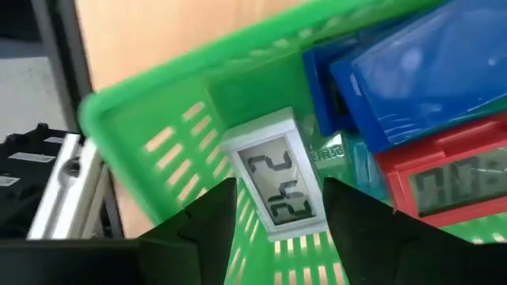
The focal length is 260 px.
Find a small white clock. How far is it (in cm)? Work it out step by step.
Position in the image: (272, 178)
Edge pixels: (253, 120), (297, 237)
Span in pixels = sqrt((297 - 253)^2 + (237 - 120)^2) = 125 px
Actual span: about 5.9 cm
Depth = focal length * actual span / span in pixels = 260 * 5.9 / 125 = 12.3 cm
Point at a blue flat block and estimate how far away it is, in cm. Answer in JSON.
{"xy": [428, 71], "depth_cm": 7.2}
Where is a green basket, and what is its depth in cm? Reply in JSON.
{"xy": [158, 135], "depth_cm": 7.9}
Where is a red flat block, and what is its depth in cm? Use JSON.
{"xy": [444, 182], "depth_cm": 9.0}
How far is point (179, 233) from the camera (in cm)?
6.0
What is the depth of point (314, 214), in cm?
11.7
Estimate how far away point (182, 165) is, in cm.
8.9
